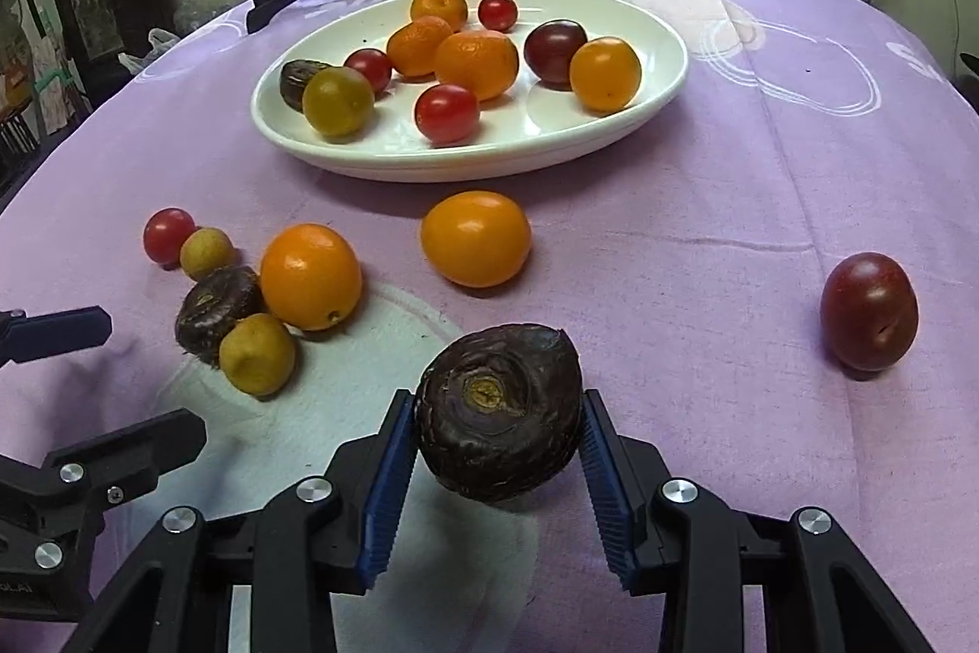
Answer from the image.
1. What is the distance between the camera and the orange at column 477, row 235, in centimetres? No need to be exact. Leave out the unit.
16
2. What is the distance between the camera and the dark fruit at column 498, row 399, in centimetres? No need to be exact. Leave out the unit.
11
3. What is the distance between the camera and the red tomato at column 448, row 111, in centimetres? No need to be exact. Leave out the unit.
20
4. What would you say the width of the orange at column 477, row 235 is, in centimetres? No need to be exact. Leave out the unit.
4
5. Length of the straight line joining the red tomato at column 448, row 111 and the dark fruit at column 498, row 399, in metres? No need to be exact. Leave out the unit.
0.14
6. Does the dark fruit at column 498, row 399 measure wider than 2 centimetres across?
Yes
